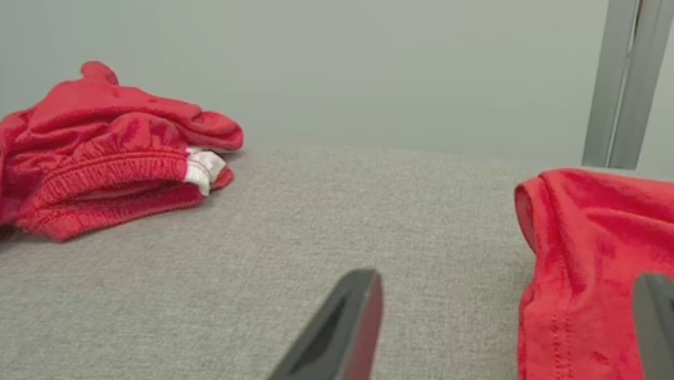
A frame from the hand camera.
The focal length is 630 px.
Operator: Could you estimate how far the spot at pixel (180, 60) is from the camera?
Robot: 33.1 inches
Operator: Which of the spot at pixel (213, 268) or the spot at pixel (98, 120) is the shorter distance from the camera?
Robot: the spot at pixel (213, 268)
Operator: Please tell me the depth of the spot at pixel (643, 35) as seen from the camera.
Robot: 27.2 inches
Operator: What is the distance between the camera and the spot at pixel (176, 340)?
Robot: 11.6 inches
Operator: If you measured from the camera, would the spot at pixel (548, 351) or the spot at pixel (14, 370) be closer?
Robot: the spot at pixel (548, 351)
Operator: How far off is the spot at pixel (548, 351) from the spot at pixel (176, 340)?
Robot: 6.5 inches
